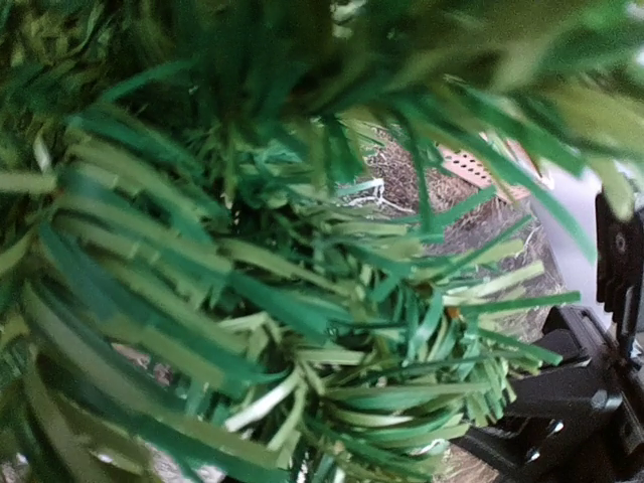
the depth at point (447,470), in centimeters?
25.5 centimeters
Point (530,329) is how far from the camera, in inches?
15.6 inches
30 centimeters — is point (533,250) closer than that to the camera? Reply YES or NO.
NO
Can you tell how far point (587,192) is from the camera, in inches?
20.0 inches
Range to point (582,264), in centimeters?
52.6 centimeters
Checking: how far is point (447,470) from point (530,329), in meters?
0.241 meters
